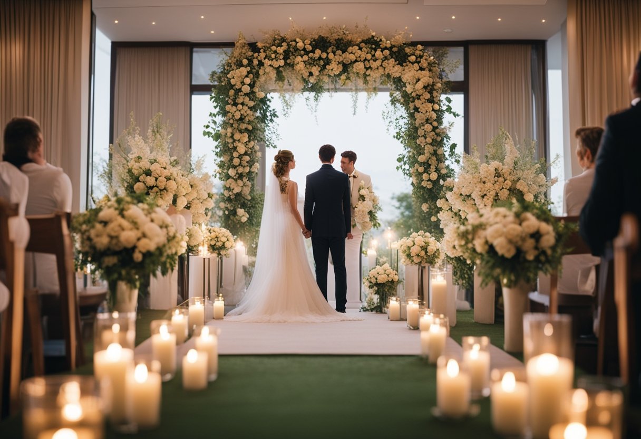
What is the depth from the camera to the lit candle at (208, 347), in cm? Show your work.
Opposite edges: (208, 326), (208, 381)
Actual span across the line of sight ≈ 29.2 cm
Span in pixels = 381 - 326 = 55 px
Focal length ≈ 620 px
Depth = focal length × actual span / span in pixels = 620 × 29.2 / 55 = 329.2 cm
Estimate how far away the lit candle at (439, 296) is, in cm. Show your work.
Opposite edges: (438, 272), (439, 314)
Actual span across the line of sight ≈ 38.2 cm
Span in pixels = √((439 - 438)² + (314 - 272)²) = 42 px
Depth = focal length × actual span / span in pixels = 620 × 38.2 / 42 = 563.9 cm
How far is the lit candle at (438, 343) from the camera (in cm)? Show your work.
Opposite edges: (438, 324), (434, 363)
Actual span across the line of sight ≈ 24.1 cm
Span in pixels = √((438 - 434)² + (363 - 324)²) = 39 px
Depth = focal length × actual span / span in pixels = 620 × 24.1 / 39 = 383.1 cm
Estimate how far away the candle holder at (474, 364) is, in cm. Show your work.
Opposite edges: (476, 336), (477, 399)
Actual span across the line of sight ≈ 29.3 cm
Span in pixels = √((477 - 476)² + (399 - 336)²) = 63 px
Depth = focal length × actual span / span in pixels = 620 × 29.3 / 63 = 288.3 cm
